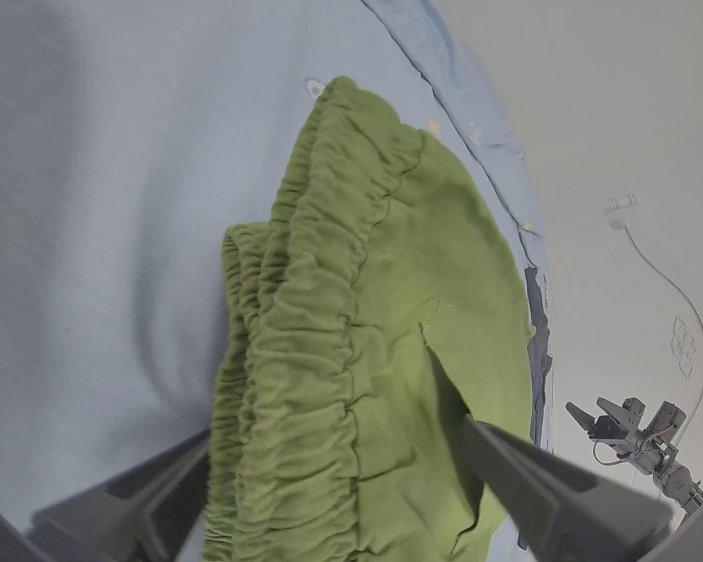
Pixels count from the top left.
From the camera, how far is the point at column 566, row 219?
108 centimetres
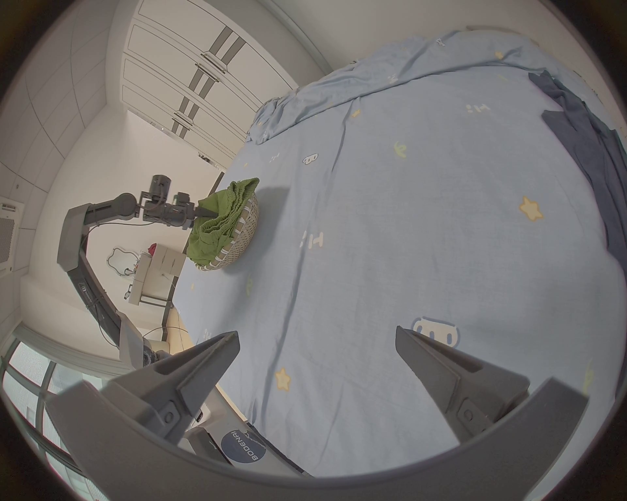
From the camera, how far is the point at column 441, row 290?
16 centimetres
